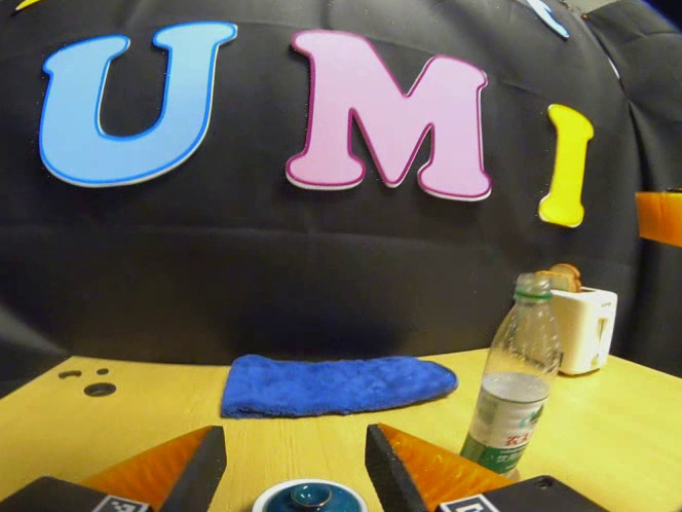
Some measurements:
Guess how far the bottle at (515,376) is from the lens. Report lengths in cm. Reply in plain English.
Answer:
It's 20.4 centimeters away.
In terms of distance to the camera, which is greater: pixel (120,80) or pixel (91,352)? Reply in plain English.
Answer:
Pixel (91,352) is further.
I want the one farther from the camera, pixel (105,230) or pixel (483,110). Reply in plain English.
Answer:
Pixel (483,110) is the farther one.
82 centimeters: is pixel (449,97) farther than that from the camera? Write 1 for yes and 0 for no.
Answer:
0
Depth of the blue towel at (335,386) from the viewer? Report lengths in cm. Reply in plain English.
Answer:
Looks like 45.2 centimeters.
Need depth of pixel (276,253) from the camera. Report lengths in cm. Reply in plain English.
Answer:
The depth is 47.2 centimeters.
